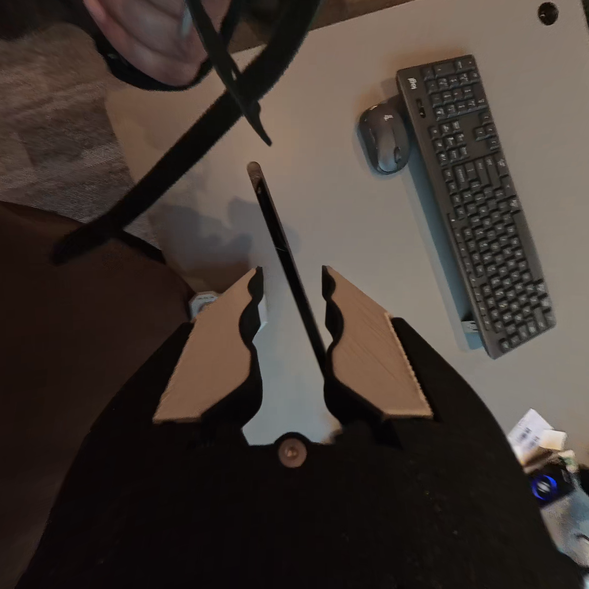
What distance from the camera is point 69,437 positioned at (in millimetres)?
143

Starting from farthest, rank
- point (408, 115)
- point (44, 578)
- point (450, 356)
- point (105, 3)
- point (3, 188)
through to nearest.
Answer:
1. point (3, 188)
2. point (450, 356)
3. point (408, 115)
4. point (105, 3)
5. point (44, 578)

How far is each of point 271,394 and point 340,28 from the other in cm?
56.2

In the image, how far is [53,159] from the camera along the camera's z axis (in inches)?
40.40

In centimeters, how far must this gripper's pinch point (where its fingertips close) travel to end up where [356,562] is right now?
12.8

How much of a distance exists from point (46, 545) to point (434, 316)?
1.463 ft

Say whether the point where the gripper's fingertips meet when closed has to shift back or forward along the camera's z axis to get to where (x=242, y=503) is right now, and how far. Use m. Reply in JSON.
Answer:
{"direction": "back", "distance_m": 0.108}

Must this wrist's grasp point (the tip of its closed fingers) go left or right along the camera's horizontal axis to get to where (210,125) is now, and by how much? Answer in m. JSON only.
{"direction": "left", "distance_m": 0.026}

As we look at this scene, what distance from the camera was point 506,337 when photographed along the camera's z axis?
375mm

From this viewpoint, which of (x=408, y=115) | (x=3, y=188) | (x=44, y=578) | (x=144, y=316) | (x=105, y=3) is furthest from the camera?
(x=3, y=188)

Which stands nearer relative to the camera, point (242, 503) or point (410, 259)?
point (242, 503)

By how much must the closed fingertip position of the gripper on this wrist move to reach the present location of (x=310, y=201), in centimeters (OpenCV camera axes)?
(2.4, -12.8, 22.4)

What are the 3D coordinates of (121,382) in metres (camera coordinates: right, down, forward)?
(-0.140, 0.071, 0.200)

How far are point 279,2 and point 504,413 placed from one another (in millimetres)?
1452

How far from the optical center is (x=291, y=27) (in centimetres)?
6.0

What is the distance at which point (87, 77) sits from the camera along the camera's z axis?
1026mm

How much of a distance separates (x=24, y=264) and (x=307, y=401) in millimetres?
353

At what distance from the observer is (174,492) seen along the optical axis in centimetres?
4.6

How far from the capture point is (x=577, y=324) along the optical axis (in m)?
0.418

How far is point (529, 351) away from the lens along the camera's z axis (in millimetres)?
413

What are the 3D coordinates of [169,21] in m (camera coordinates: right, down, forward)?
(-0.061, -0.134, 0.121)

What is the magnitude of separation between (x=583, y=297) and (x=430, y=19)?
511mm

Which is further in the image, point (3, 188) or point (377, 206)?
point (3, 188)

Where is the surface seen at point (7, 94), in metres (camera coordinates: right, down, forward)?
(-1.161, -0.810, 1.000)

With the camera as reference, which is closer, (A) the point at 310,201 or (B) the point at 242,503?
(B) the point at 242,503

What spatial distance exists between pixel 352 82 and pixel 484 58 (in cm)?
21.7

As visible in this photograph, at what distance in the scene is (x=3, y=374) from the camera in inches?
4.99
